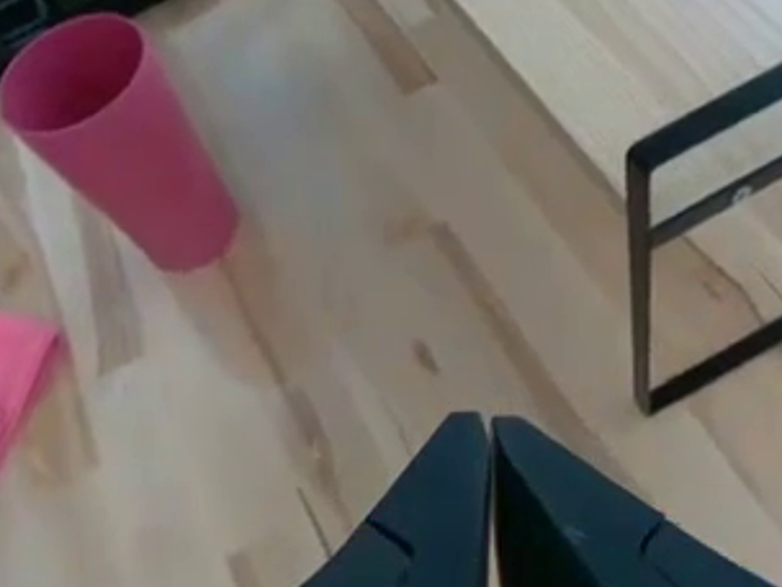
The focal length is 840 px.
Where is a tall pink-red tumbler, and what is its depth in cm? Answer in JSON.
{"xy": [129, 124], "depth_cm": 38.6}
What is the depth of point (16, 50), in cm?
59.6
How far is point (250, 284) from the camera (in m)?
0.47
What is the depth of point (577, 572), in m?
0.07
